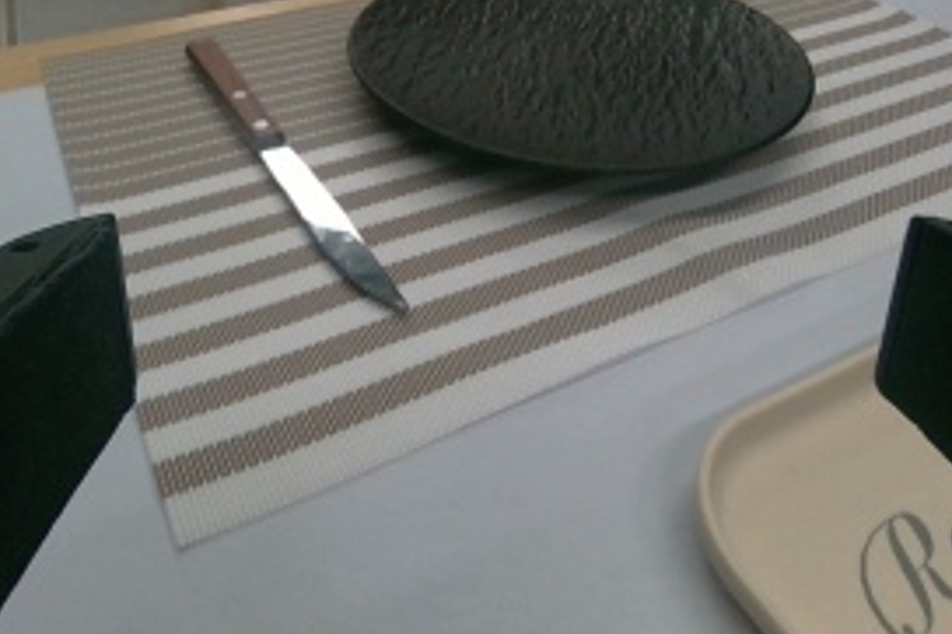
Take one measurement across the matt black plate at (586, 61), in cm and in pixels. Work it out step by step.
Real span: about 20.2 cm
Opposite edges: (347, 54), (812, 80)
Apparent span = sqrt((812 - 347)^2 + (80 - 54)^2) = 466 px
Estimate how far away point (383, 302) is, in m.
0.25
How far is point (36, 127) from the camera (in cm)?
33.1
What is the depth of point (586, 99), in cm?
34.1
